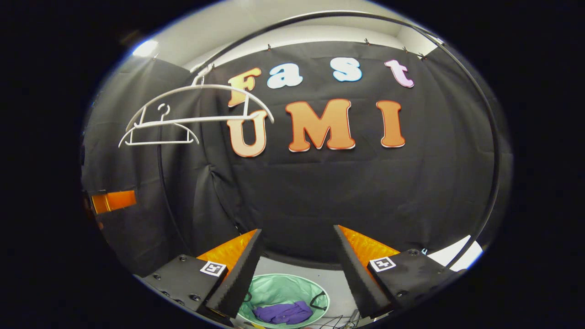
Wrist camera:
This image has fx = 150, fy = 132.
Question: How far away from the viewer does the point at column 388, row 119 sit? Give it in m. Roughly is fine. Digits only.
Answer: 0.66

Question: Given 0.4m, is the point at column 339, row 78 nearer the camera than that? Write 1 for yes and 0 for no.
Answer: 0

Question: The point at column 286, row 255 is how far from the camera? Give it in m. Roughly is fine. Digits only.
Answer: 1.06

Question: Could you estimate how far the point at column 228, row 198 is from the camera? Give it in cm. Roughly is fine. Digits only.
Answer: 104

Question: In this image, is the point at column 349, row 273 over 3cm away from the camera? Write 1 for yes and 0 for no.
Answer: 1

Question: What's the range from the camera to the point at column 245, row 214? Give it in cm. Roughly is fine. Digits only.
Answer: 107

